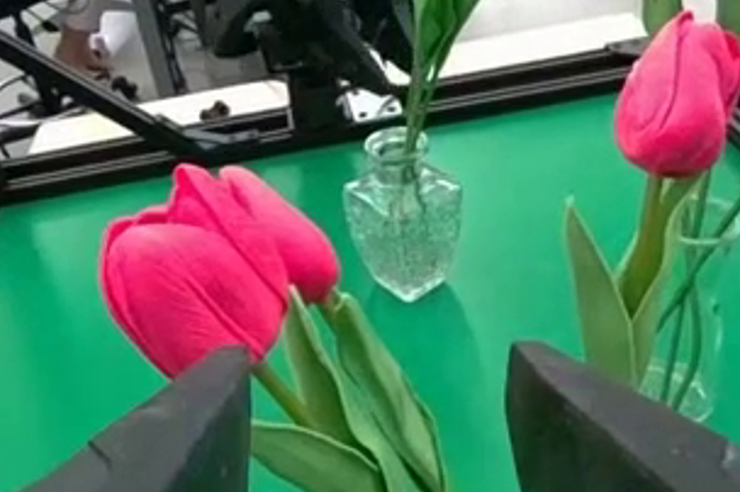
**Question:** If the bright red tulip located at (305, 247) slid into the magenta tulip located at (682, 86), which way would the magenta tulip located at (682, 86) get knocked from the camera's view, right or left?
[A] right
[B] left
**Answer:** [A]

**Question:** Which of the two gets the larger horizontal pixel coordinate, the magenta tulip located at (682, 86) or the bright red tulip located at (305, 247)?
[A] the bright red tulip
[B] the magenta tulip
**Answer:** [B]

